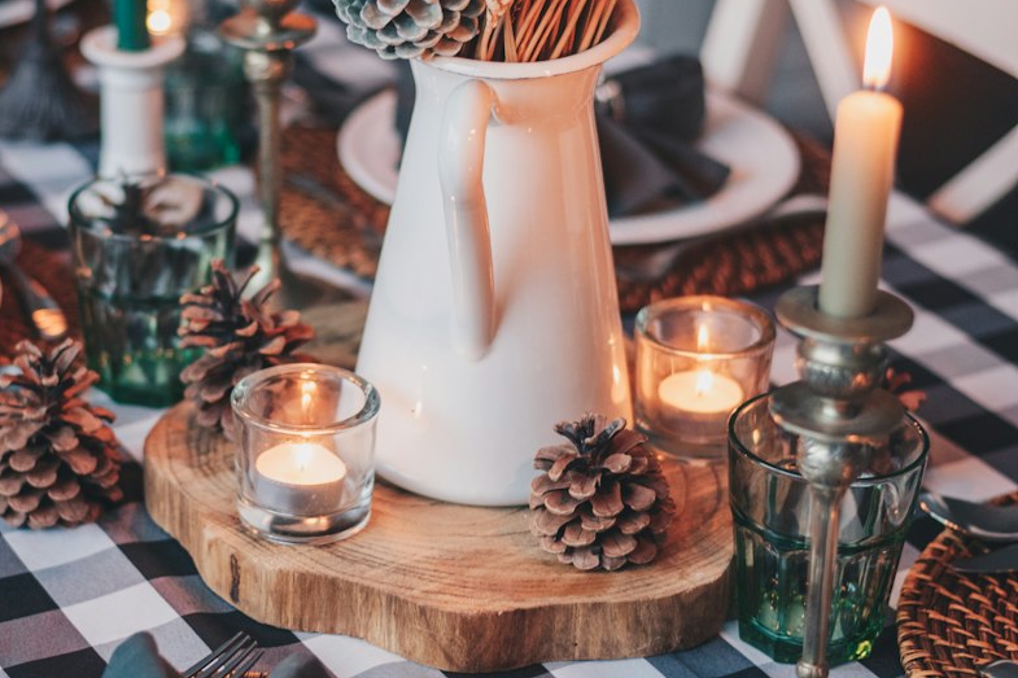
Q: Depth estimate for the woven rattan placemat near (x=694, y=272), please. I need it in metres.
A: 1.66
Q: distance camera the wooden tray slice near (x=448, y=567)
I need it in metres.
A: 1.33
Q: Guess how far the spot at (x=589, y=351) is from the lens. I need it in metres.
A: 1.36
Q: The spot at (x=99, y=274) closer than 1.9 m to the lens? (Y/N)
A: Y.
Q: Estimate the distance between the camera and the spot at (x=78, y=572). I need it in metres.
A: 1.38
Q: the depth at the spot at (x=442, y=563) in metres?
A: 1.33
